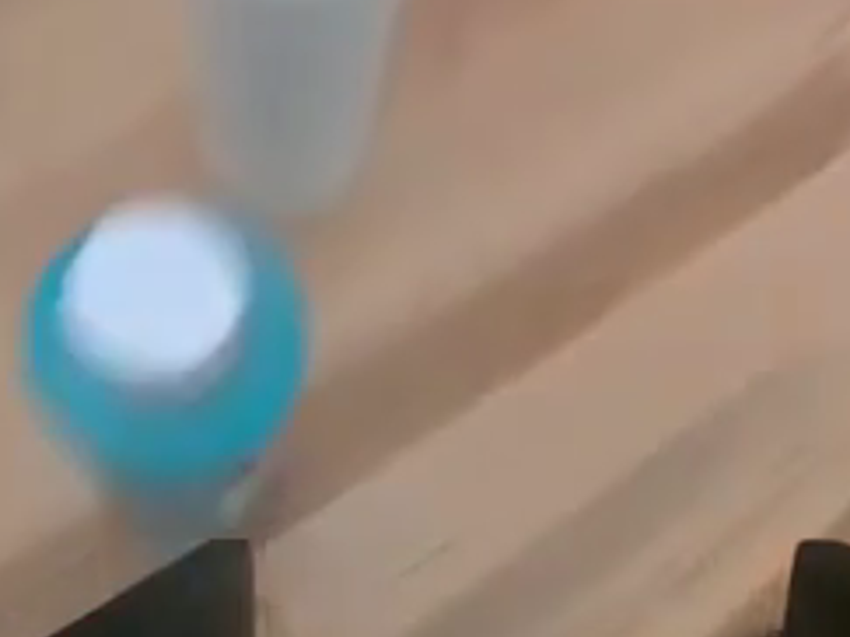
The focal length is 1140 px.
**Question:** Is the white cap near (x=159, y=278) too wide to go between the gripper's fingers at their full opening of 5 cm? True or false?
**Answer:** false

**Question:** what sideways direction should the white cap near (x=159, y=278) move in to be centred in the image horizontally?
**Answer:** right

**Question:** Considering only horizontal position, should the small blue bottle be moved right or left to be centred in the frame?
**Answer:** right

